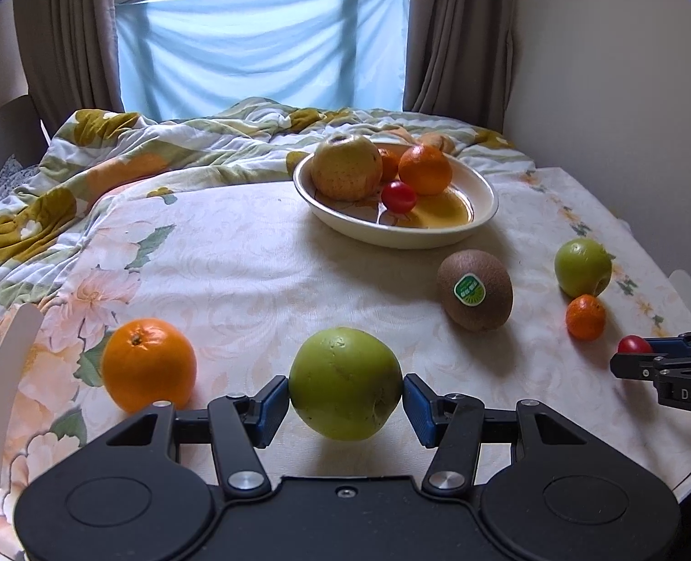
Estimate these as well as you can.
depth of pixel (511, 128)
In camera coordinates, pixel (511, 128) has a depth of 47.6 in.
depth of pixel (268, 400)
In camera coordinates, pixel (268, 400) has a depth of 4.3 in.
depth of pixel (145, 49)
In camera coordinates, pixel (145, 49) has a depth of 41.1 in.
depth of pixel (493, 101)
In camera coordinates, pixel (493, 101) has a depth of 48.0 in.
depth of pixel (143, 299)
In camera coordinates, pixel (143, 299) has a depth of 9.1 in.
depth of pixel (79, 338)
In camera coordinates, pixel (79, 338) has a depth of 7.9 in.
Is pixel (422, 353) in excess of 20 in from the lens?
No.
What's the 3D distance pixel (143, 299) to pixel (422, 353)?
The Euclidean distance from pixel (143, 299) to pixel (422, 353) measures 8.2 in.
